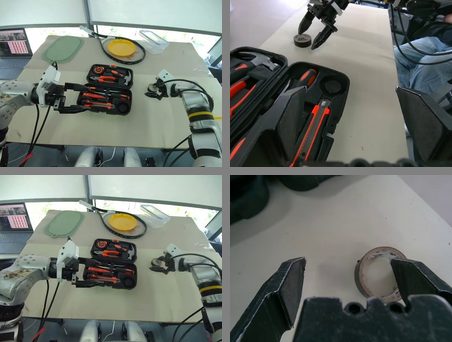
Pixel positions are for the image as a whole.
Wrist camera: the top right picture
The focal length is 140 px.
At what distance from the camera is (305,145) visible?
7.93 inches

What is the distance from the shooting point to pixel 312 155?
0.640ft

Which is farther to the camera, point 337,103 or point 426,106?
point 337,103

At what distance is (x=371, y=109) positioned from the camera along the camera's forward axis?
27.4 cm

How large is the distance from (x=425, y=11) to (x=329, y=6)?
0.219m

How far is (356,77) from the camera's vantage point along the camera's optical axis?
335 mm

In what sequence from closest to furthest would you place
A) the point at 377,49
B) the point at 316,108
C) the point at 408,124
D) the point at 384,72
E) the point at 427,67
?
the point at 408,124, the point at 316,108, the point at 384,72, the point at 377,49, the point at 427,67

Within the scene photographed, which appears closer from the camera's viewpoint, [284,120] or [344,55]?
[284,120]

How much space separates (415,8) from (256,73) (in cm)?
37.3

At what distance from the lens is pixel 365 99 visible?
0.956 feet

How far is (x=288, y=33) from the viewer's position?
1.476 feet

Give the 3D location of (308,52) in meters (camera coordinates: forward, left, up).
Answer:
(0.388, 0.093, 0.090)

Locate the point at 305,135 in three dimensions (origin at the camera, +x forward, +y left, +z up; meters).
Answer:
(0.209, 0.055, -0.078)

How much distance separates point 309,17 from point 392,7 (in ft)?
0.732

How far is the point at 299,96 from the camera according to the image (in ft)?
0.290

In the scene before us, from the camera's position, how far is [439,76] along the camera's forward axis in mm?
795

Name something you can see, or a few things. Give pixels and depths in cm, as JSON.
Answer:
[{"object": "utility knife", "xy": [312, 134], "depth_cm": 21.2}]

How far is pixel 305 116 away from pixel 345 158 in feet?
0.306
